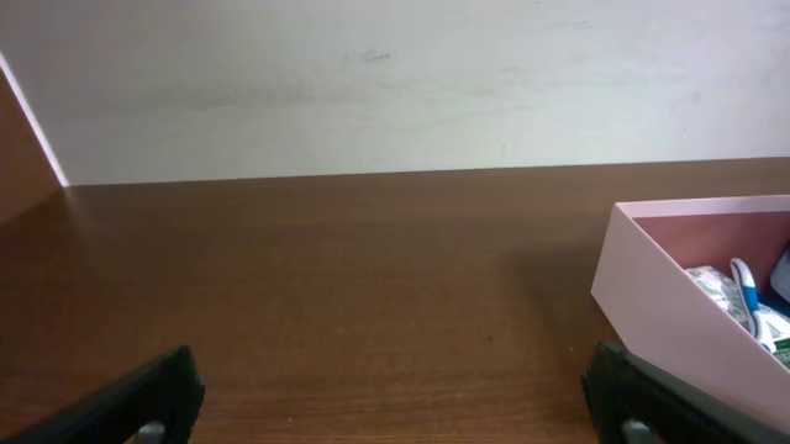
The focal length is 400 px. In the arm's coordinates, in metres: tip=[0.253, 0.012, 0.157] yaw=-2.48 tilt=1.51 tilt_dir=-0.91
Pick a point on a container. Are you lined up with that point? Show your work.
Container: pixel (668, 300)
Where the gripper would land if it went straight down: below the picture
Gap right in the picture ≈ 0.172 m
Gap up in the picture ≈ 0.133 m
Picture right, in the arm's axes = (cos(yaw), sin(yaw)) = (cos(-2.48), sin(-2.48)) = (-0.789, -0.614)
Picture up, in the arm's axes = (-sin(yaw), cos(yaw)) = (0.614, -0.789)
Move = gap right × picture right + gap up × picture up = 0.172 × (-0.789, -0.614) + 0.133 × (0.614, -0.789) = (-0.054, -0.211) m
Goal = tip + move = (0.253, 0.012) + (-0.054, -0.211) = (0.199, -0.199) m
Length of the move = √((-0.054)² + (-0.211)²) = 0.218 m
Lined up (within 0.02 m)? 0.218 ≥ 0.02, so no
